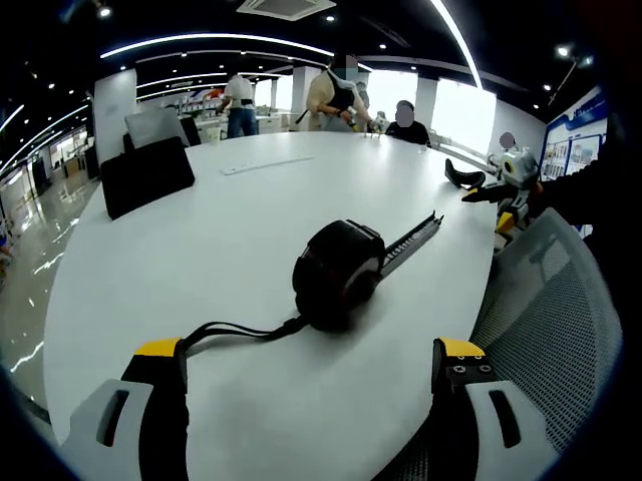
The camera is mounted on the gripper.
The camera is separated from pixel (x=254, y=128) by 8 feet.
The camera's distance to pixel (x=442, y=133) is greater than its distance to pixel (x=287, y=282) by 12 feet.
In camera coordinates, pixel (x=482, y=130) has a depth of 11 feet.
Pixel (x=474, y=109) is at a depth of 10 feet.
